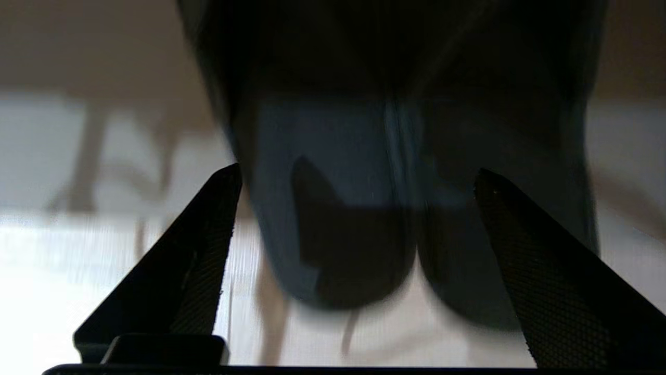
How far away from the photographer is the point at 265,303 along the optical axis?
25.7cm

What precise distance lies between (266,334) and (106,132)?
0.579 ft

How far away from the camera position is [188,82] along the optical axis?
0.187 metres

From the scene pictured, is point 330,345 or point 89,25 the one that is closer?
point 89,25

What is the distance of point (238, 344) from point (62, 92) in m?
0.205

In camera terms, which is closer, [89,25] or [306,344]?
[89,25]

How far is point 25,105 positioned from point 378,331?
0.882ft

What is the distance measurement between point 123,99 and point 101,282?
0.162 meters

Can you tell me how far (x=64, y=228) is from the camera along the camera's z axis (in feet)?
0.884

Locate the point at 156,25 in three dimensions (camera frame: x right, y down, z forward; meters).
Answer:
(-0.101, -0.091, 0.188)

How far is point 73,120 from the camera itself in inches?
7.49

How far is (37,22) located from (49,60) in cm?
2.3

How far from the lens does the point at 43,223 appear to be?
271mm

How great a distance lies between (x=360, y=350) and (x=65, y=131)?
0.241 metres

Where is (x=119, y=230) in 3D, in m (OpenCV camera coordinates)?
(-0.173, 0.035, 0.266)

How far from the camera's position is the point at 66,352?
0.266 metres

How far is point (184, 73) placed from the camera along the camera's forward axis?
0.613 feet

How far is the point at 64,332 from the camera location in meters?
0.266

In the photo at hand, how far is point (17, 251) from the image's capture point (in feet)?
0.890

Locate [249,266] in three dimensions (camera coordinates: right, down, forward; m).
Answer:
(-0.066, 0.062, 0.258)

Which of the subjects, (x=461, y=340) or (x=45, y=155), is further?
(x=461, y=340)
